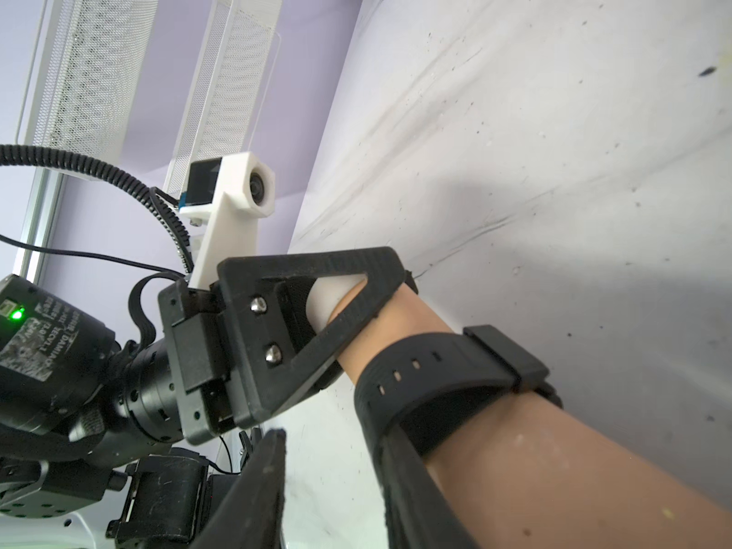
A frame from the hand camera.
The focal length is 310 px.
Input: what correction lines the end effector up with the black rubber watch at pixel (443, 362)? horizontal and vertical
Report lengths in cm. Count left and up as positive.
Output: -3.4, 2.2
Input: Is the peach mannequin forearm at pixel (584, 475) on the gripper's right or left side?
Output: right
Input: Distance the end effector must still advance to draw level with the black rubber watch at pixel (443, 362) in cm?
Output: 1.0
